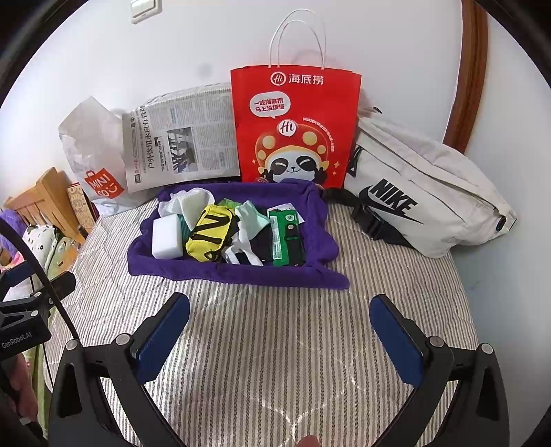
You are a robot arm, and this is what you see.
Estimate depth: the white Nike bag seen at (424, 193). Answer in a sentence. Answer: The distance between the lens and the white Nike bag seen at (424, 193) is 30.6 centimetres.
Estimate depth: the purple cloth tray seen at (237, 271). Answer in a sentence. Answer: The distance between the lens and the purple cloth tray seen at (237, 271) is 31.2 centimetres.
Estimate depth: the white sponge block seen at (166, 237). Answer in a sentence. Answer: The distance between the lens and the white sponge block seen at (166, 237) is 33.0 centimetres.
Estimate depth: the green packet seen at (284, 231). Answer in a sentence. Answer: The distance between the lens and the green packet seen at (284, 231) is 38.6 centimetres.
